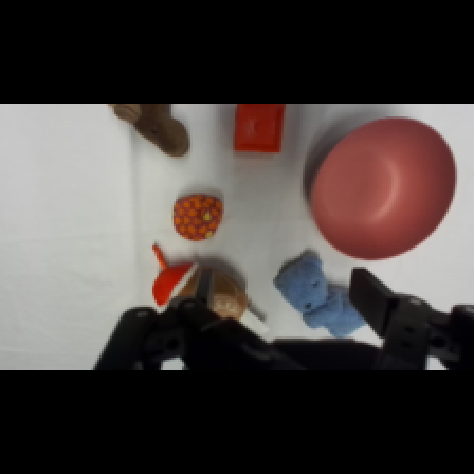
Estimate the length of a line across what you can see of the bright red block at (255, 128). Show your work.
Real size ≈ 5.5 cm
Edge pixels: (235, 128), (282, 128)
Size in pixels = 282 - 235 = 47 px
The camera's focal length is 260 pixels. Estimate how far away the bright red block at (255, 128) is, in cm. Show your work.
Distance = focal length * real size / size in pixels = 260 * 5.5 / 47 = 30.4 cm
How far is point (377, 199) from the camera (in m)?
0.372
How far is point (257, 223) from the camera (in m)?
0.386
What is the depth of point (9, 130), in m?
0.344
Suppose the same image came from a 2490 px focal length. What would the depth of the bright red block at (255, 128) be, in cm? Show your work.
Distance = focal length * real size / size in pixels = 2490 * 5.5 / 47 = 291.4 cm
